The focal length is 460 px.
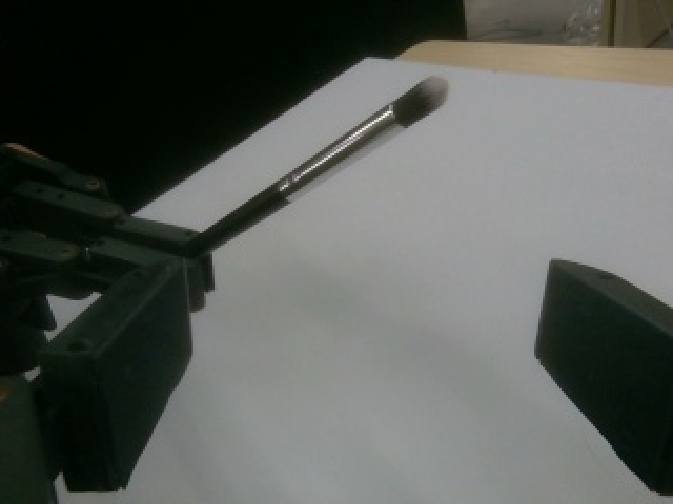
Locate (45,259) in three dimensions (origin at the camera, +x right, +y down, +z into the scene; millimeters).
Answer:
(-100, 3, 153)

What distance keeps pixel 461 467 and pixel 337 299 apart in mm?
128

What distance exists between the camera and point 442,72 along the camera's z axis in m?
0.488

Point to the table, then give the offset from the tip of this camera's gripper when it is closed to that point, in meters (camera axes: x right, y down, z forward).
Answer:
(526,190), offset (0.125, -0.049, 0.204)

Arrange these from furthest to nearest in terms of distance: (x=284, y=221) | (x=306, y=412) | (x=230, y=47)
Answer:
(x=230, y=47) → (x=284, y=221) → (x=306, y=412)

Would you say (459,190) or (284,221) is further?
(284,221)

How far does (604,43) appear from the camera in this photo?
154.9cm

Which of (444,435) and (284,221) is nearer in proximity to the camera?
(444,435)

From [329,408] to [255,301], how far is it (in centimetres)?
10.6

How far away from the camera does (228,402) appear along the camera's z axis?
0.869ft

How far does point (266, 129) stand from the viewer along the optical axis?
0.524 m

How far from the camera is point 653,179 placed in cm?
28.7

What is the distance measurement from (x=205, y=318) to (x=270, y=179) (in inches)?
6.53

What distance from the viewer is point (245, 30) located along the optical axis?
95.5cm

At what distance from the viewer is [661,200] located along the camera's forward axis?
0.896 ft

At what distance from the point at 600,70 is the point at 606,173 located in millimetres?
188

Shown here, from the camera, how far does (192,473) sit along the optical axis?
23.9 centimetres

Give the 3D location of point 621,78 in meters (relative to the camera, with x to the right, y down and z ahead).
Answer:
(0.252, -0.154, 0.411)
